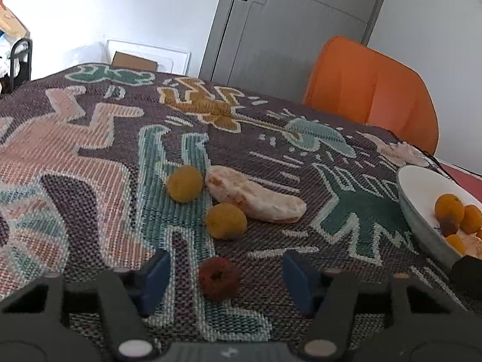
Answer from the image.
how far away is the patterned cloth at (57, 182) from the small yellow fruit at (186, 182)
Answer in cm. Answer in a sentence.
=> I'd say 9.8 cm.
Set the gripper width for the small yellow fruit at (186, 182): how wide is it in cm? Tell me briefly.
=> 2.8 cm or so.
The small yellow fruit at (186, 182) is how far from the camera in cm? Answer in a sentence.
=> I'd estimate 23.0 cm.
